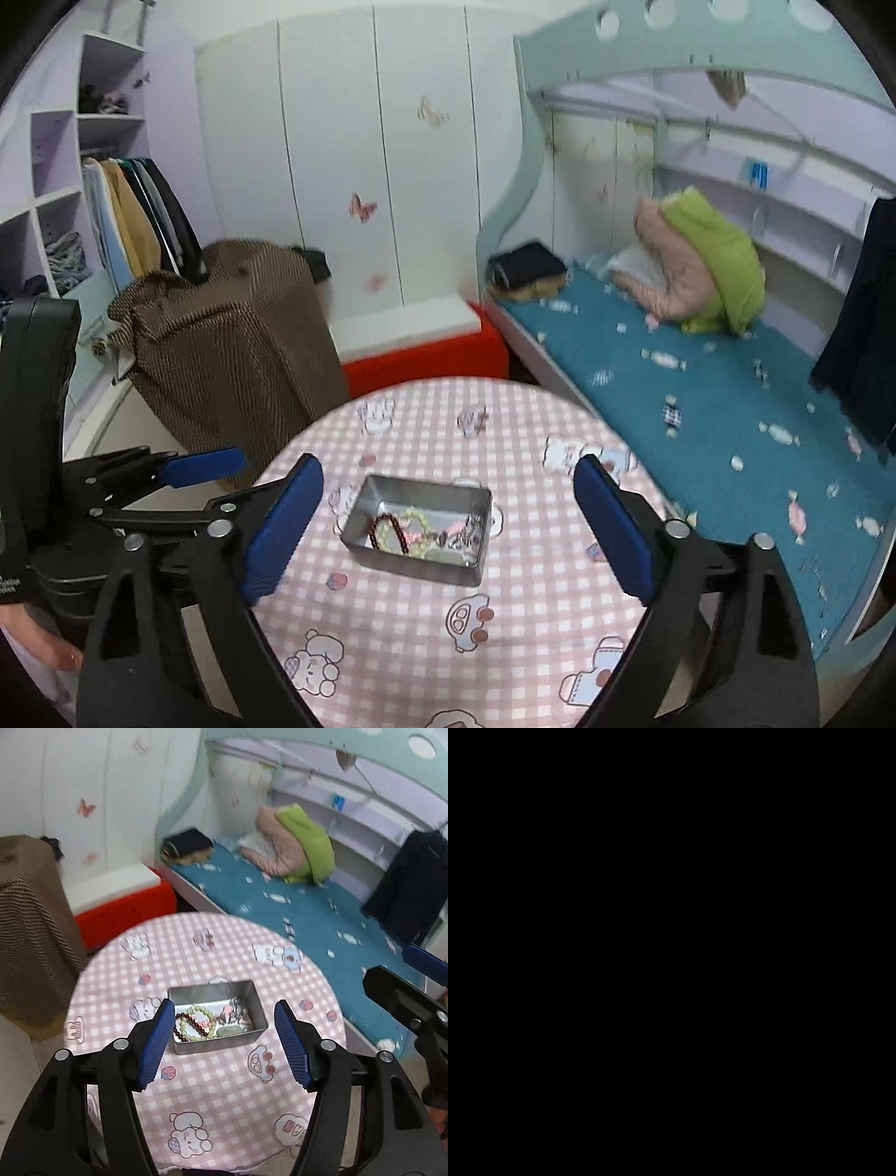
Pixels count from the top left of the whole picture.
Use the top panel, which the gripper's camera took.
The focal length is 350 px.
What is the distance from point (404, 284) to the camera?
5.105 ft

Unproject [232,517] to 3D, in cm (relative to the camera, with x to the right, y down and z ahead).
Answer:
(-6.0, 4.3, 7.6)

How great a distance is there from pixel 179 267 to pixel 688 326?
1.97 meters

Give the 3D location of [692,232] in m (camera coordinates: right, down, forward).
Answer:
(0.966, -0.520, 1.039)

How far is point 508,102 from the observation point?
118.9 cm

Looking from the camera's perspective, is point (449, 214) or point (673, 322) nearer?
point (673, 322)

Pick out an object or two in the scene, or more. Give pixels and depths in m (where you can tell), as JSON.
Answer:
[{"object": "pink checked cloth", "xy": [504, 415], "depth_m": 0.525}, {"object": "shallow metal tin", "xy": [475, 560]}, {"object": "pale green bead bracelet", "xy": [414, 513]}, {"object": "dark red bead bracelet", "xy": [385, 525]}]

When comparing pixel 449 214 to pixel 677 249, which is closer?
pixel 677 249

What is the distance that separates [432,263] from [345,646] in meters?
1.49

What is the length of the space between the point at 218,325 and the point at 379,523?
1.990ft

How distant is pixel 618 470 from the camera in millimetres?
412

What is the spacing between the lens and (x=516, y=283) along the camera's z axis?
1.38 m

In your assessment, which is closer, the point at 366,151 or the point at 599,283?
the point at 366,151

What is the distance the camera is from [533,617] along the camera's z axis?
0.28m

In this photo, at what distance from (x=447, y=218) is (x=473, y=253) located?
22.3cm

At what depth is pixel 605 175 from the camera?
58.19 inches

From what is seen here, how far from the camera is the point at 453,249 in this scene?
152.7 centimetres

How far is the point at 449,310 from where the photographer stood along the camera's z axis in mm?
1502
